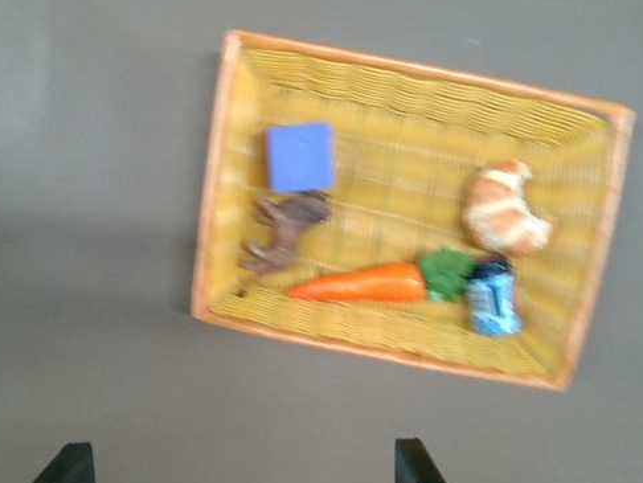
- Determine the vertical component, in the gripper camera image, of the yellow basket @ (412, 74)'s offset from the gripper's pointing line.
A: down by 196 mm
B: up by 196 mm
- B
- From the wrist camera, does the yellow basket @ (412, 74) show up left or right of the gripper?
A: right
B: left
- A
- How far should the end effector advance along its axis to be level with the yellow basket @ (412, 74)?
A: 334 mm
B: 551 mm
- A
